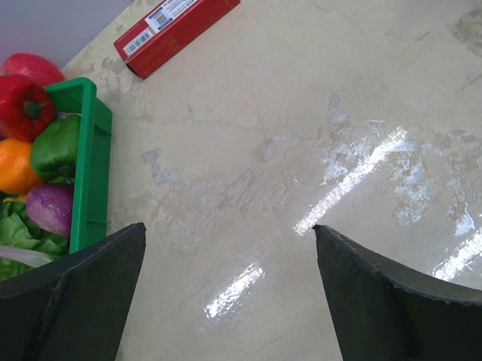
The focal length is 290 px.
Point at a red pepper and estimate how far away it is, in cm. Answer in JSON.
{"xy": [27, 110], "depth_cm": 35.3}
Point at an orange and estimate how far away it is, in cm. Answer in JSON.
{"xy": [19, 178], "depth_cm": 36.6}
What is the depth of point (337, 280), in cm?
11.5
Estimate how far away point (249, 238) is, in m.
0.34
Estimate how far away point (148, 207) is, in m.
0.38
